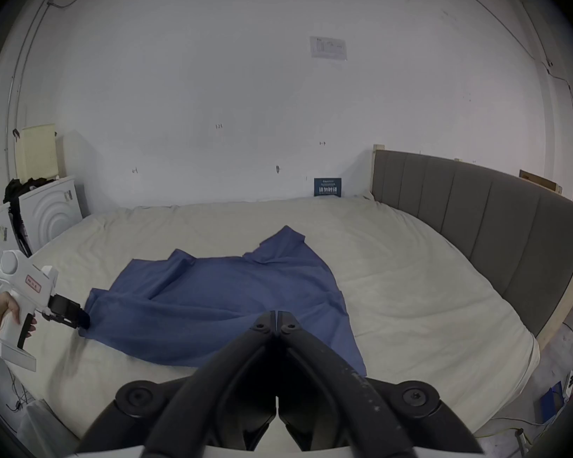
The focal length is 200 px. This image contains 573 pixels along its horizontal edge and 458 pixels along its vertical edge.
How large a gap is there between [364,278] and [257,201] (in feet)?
2.554

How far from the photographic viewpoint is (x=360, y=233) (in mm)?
683

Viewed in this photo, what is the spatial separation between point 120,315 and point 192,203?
0.973 m

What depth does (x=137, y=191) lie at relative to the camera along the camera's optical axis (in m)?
1.113

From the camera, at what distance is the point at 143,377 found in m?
0.215

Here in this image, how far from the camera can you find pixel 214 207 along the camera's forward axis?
3.409 feet

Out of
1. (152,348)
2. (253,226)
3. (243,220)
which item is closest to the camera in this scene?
(152,348)

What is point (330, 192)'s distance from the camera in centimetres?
123.1

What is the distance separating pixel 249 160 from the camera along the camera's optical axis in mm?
1120

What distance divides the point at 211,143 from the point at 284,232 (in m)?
0.812

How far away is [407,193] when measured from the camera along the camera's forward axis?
77.2 cm

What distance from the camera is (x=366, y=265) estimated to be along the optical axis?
1.662 ft

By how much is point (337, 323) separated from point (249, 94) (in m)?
1.174

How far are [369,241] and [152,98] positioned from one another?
143.8 cm

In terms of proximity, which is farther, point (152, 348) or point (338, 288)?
point (338, 288)

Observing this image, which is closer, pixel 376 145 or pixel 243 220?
pixel 243 220

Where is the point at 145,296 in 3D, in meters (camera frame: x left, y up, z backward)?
(0.328, -0.159, -0.375)

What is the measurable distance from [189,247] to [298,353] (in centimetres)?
64.1

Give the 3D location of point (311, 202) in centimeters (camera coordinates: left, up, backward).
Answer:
(-13.2, 14.1, -106.0)

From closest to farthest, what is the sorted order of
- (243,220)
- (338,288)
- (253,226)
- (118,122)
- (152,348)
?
(152,348) < (338,288) < (253,226) < (243,220) < (118,122)

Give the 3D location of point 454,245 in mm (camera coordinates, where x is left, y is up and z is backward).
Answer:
(-546, -54, -497)

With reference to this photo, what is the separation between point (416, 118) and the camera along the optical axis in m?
1.058

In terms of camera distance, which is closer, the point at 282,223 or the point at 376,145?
the point at 282,223
